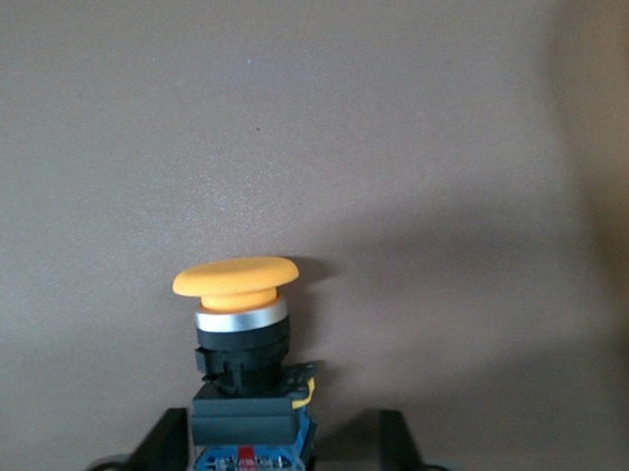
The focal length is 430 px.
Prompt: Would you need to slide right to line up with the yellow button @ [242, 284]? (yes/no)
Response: no

